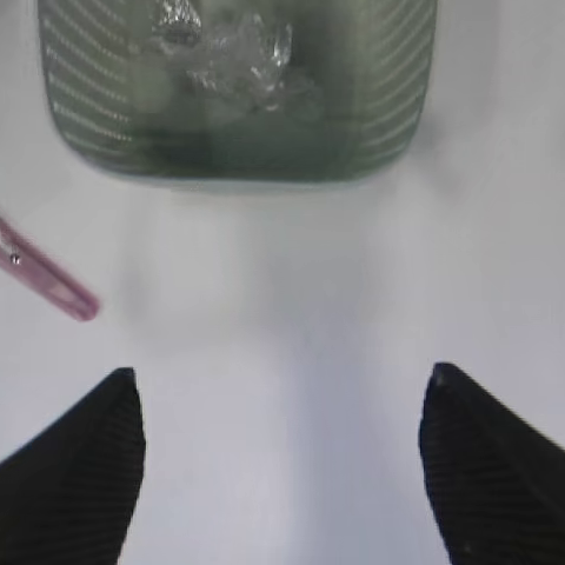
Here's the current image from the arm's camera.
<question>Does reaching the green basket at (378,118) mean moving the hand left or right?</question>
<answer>right</answer>
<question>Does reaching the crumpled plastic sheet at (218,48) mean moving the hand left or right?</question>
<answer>left</answer>
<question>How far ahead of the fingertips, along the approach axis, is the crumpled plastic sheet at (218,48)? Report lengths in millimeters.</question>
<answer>232</answer>
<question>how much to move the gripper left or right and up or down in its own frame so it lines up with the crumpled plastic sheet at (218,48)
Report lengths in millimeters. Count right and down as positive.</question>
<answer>(-29, -48)</answer>
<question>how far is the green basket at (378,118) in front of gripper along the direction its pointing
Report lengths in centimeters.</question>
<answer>18.4</answer>
